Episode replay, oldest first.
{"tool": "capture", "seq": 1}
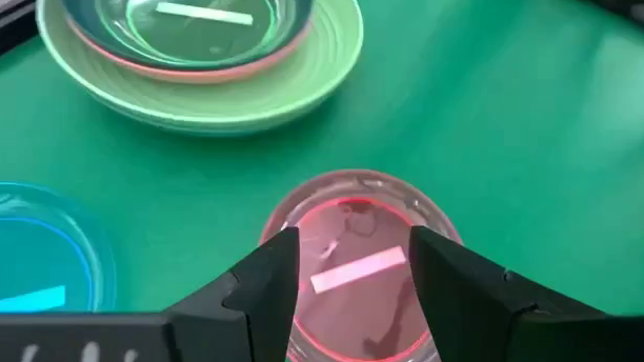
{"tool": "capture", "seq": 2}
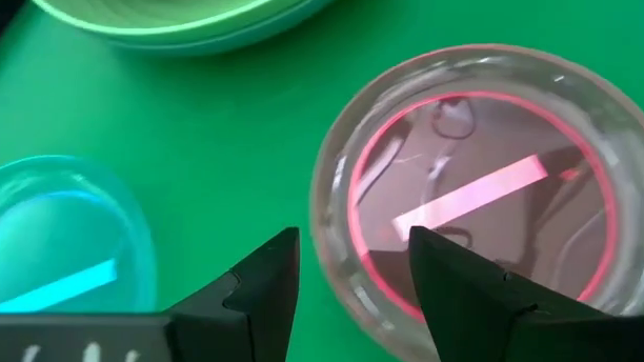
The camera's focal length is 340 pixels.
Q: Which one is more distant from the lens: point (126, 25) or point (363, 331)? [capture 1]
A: Point (126, 25).
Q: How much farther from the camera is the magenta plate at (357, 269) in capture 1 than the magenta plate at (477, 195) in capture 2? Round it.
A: 8 centimetres.
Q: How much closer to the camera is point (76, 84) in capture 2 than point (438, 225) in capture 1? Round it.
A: 5 centimetres.
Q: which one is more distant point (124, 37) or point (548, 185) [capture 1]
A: Point (548, 185).
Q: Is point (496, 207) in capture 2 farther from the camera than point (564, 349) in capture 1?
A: Yep.
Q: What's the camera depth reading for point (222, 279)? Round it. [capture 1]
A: 7 centimetres.
